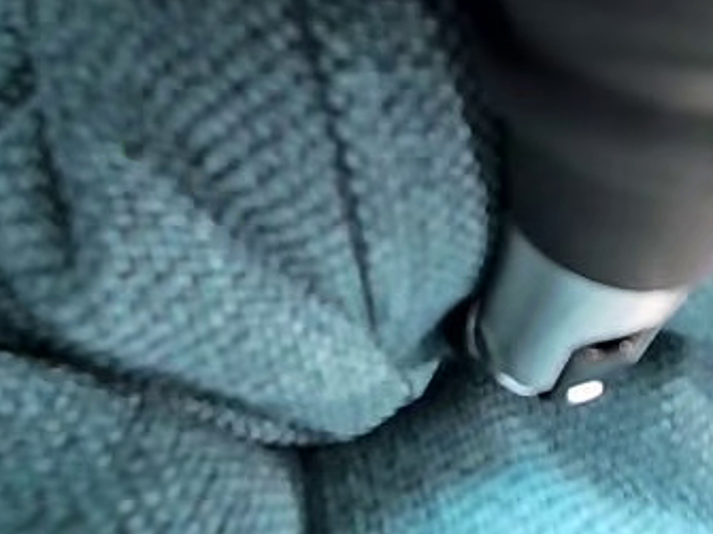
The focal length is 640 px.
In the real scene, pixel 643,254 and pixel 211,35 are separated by 4.9 centimeters, point to point.
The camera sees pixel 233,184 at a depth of 6.3 centimeters.
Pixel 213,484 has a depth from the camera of 7.1 centimeters.
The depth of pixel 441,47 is 6.4 centimeters.
